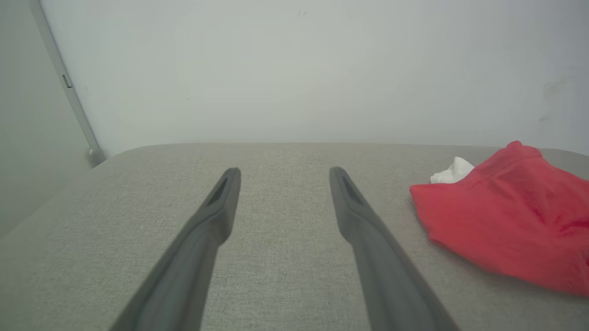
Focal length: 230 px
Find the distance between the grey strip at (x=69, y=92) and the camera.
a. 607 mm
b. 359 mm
a
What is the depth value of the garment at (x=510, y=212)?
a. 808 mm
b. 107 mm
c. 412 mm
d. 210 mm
d
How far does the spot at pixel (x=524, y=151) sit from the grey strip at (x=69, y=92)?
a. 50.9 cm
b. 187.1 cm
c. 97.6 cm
c
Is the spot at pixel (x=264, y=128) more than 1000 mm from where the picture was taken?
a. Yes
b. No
b
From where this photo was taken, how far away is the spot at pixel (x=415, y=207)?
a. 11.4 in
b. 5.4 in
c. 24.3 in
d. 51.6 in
a
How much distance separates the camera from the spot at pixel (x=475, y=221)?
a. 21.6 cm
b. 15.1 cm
a
